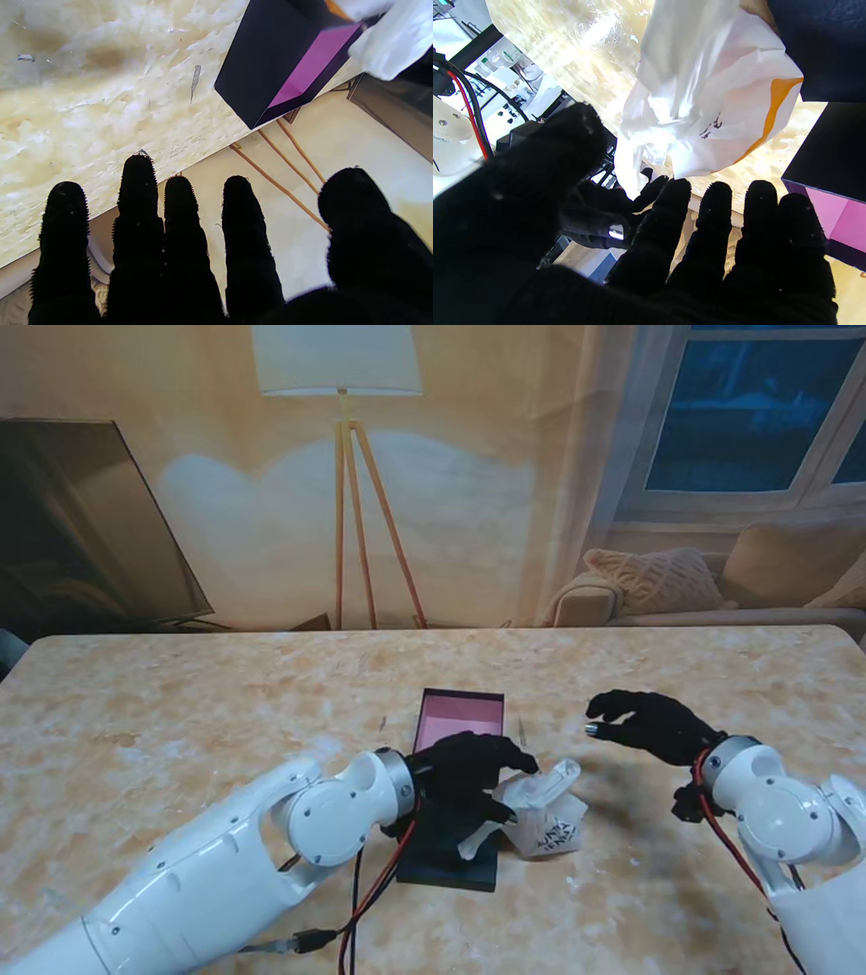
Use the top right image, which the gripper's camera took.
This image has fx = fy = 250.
In this photo, of the point at 813,69 and the point at 502,47, the one closer to the camera is the point at 813,69.
distance from the point at 502,47 to the point at 594,227 is roughly 77.3 cm
From where the picture was taken, the point at 804,37 is about 12.7 cm away.
The Euclidean distance from the point at 816,308 to the point at 813,69 measures 12.7 cm.
Measured from the camera, the point at 624,49 is 32.1 cm away.
From the point at 804,37 to the point at 796,214 it is 9.5 cm.
The scene depth at the point at 594,227 is 24.1 cm.
The point at 796,214 is at a depth of 11.1 cm.
